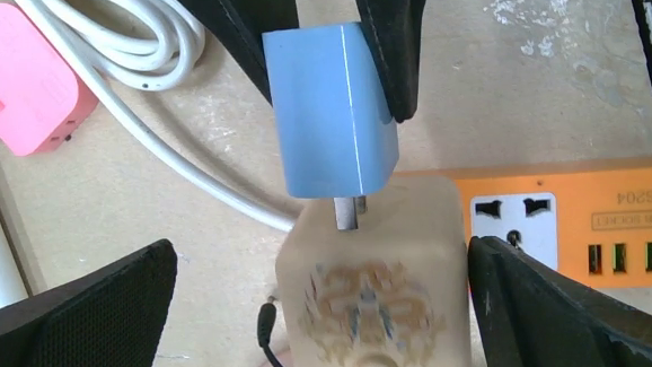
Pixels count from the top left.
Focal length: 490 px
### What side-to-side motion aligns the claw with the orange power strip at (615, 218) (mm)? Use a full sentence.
The left-right offset of the orange power strip at (615, 218) with respect to the end effector is 112 mm right.

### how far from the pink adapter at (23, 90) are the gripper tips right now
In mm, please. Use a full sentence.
Right now, the pink adapter at (23, 90) is 186 mm from the gripper tips.

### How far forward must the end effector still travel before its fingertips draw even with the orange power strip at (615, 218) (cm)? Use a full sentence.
Along the gripper's pointing direction, the orange power strip at (615, 218) lies ahead of the fingertips by 3.1 cm.

